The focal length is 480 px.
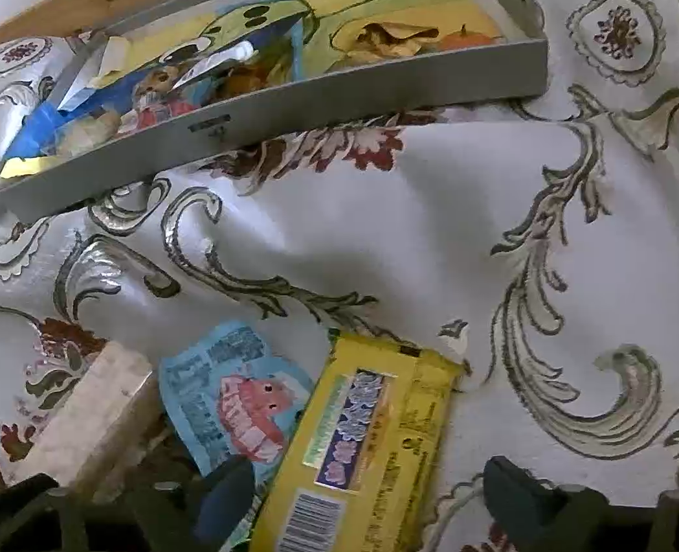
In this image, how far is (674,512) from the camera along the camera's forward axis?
0.063 metres

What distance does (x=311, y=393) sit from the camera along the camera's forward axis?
20.0 cm

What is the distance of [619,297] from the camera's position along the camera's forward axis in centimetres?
17.8

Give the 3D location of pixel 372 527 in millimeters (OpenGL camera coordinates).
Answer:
(10, -81, -142)

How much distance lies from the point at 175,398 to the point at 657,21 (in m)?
0.310

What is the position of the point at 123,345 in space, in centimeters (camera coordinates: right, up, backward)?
(-11.2, -3.2, -23.0)

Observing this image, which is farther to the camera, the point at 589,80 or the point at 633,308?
the point at 589,80

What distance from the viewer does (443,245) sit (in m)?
0.200

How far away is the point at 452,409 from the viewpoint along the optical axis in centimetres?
18.3

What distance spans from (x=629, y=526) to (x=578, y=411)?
0.104 m

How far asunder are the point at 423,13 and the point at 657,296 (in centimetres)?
27.4

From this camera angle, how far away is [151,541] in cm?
6.5

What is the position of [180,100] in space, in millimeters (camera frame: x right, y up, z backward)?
(-95, 107, -267)

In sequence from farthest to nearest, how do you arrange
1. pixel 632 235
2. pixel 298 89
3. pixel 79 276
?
1. pixel 298 89
2. pixel 79 276
3. pixel 632 235

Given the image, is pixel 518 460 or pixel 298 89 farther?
pixel 298 89

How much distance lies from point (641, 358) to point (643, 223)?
6.2cm

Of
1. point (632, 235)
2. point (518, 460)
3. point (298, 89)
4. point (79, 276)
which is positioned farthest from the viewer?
point (298, 89)

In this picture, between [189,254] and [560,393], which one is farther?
[189,254]

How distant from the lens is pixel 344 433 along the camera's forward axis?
6.64 inches

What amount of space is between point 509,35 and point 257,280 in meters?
0.222

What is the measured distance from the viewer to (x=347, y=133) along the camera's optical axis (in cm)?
21.3

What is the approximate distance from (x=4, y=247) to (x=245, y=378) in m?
0.152

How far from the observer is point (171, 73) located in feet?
0.987
